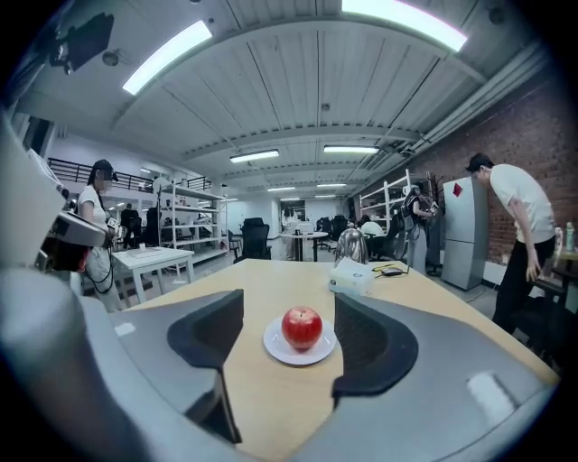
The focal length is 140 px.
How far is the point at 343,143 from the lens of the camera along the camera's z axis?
2.79m

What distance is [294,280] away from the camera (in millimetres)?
565

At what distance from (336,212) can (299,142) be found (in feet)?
9.77

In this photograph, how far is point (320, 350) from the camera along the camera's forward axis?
19.9 cm

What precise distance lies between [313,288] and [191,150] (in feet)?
12.71

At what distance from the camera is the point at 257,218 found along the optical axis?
2390 millimetres

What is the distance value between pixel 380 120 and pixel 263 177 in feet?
12.23

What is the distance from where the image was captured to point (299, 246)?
2677mm

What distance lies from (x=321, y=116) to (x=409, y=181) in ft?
6.75

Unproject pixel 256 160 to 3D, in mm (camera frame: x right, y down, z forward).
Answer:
(-1042, -1904, 3578)

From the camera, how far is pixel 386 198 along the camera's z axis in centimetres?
300.3

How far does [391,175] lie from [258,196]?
4.52 meters

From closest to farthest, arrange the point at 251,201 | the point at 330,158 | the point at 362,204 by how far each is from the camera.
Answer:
1. the point at 330,158
2. the point at 362,204
3. the point at 251,201

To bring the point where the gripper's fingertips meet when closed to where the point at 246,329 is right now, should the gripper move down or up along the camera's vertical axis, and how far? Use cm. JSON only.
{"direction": "down", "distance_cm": 18.8}

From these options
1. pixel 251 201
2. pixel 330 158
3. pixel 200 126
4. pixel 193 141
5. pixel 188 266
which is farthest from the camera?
pixel 251 201

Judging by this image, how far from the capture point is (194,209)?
111.07 inches

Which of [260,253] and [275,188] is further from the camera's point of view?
[275,188]

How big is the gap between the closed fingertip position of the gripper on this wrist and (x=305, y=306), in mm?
320

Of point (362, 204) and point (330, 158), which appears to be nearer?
point (330, 158)

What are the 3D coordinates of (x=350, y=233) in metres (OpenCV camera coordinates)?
(0.256, 0.026, 0.577)

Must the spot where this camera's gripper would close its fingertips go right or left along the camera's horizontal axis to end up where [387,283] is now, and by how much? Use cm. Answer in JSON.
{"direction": "right", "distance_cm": 37.2}

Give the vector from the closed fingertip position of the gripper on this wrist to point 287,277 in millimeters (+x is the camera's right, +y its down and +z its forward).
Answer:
(-17, 174, 490)

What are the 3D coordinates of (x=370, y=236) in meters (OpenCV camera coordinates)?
(1.527, 0.188, 2.476)

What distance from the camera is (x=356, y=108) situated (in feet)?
5.54

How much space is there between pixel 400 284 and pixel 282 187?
15.426ft

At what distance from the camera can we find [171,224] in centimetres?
238.7

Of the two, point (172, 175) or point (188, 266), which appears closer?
point (188, 266)
